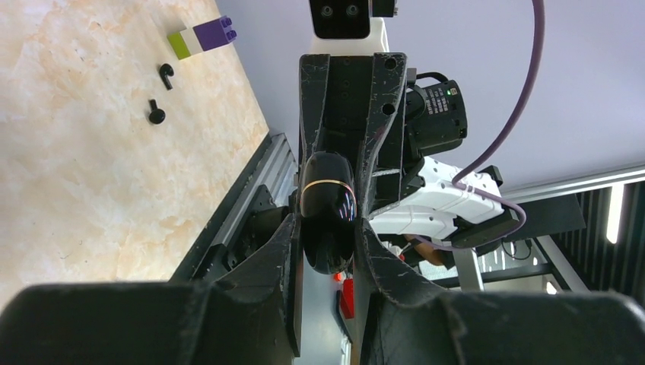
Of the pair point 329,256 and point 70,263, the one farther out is point 70,263.
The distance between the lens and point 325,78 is 21.7 centimeters.
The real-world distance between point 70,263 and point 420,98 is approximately 31.9 centimeters.
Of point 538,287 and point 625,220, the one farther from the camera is point 538,287.
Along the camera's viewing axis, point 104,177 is 29.9 centimeters out.
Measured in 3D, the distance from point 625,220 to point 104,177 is 423.3 centimeters.
